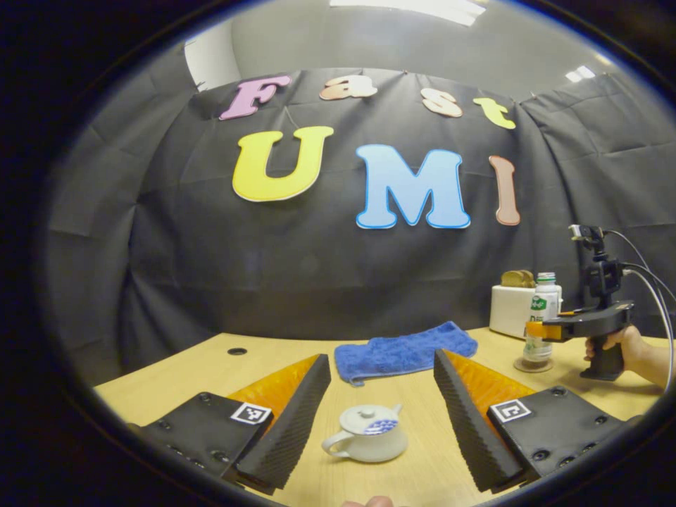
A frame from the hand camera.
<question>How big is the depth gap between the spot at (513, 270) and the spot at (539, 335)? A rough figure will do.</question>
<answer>The spot at (513, 270) sits 352 millimeters further back.</answer>
